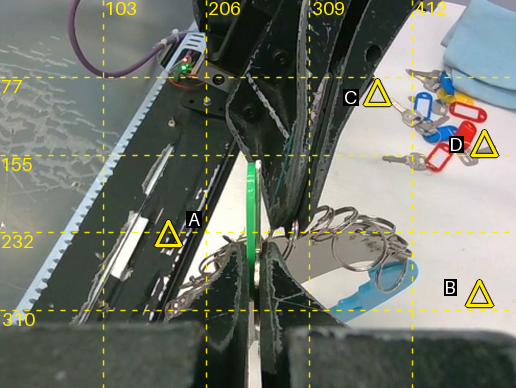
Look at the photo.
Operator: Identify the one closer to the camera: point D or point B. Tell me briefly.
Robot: The nearer one is point B.
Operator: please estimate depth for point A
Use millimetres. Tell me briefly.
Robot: About 431 mm.
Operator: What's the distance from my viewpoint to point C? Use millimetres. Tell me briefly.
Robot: 544 mm.
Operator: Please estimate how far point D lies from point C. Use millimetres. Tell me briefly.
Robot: ~148 mm
